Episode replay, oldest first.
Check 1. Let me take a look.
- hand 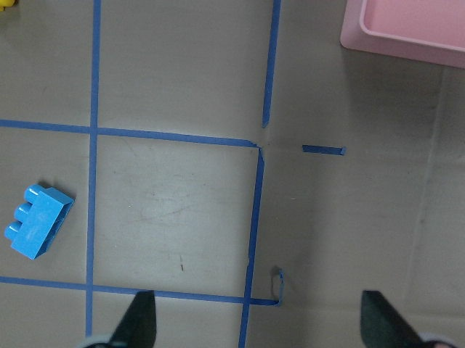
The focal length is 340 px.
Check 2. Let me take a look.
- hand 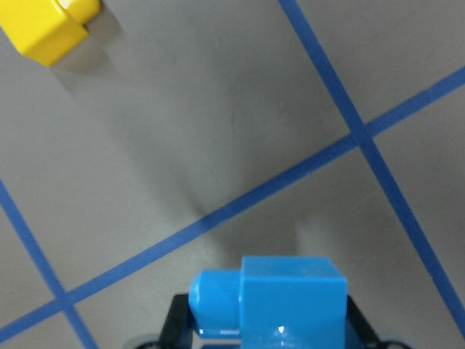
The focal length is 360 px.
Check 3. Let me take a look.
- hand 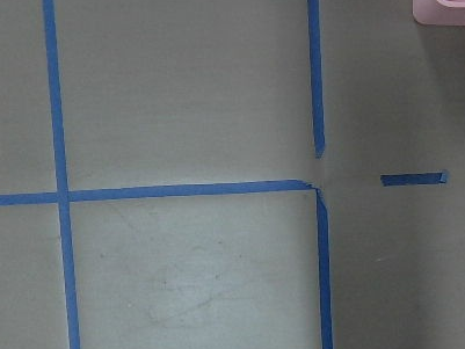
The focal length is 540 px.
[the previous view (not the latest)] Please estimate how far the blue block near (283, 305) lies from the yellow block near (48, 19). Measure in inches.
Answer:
8.5 inches
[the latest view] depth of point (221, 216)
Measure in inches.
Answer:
19.9 inches
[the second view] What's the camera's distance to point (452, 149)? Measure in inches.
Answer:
9.4 inches
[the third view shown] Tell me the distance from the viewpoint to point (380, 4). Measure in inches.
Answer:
18.7 inches
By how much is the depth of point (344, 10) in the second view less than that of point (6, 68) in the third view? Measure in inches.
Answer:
11.0 inches
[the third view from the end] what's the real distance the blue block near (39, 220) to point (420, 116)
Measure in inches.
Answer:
21.8 inches
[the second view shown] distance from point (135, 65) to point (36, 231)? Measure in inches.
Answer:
5.5 inches
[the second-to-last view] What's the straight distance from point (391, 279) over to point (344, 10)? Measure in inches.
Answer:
7.3 inches
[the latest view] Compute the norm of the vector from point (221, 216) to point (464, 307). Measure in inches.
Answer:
9.7 inches
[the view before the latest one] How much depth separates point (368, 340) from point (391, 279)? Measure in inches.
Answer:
5.1 inches
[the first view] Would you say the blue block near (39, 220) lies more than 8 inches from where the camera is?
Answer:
yes
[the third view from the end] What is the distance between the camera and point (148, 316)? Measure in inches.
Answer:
5.2 inches
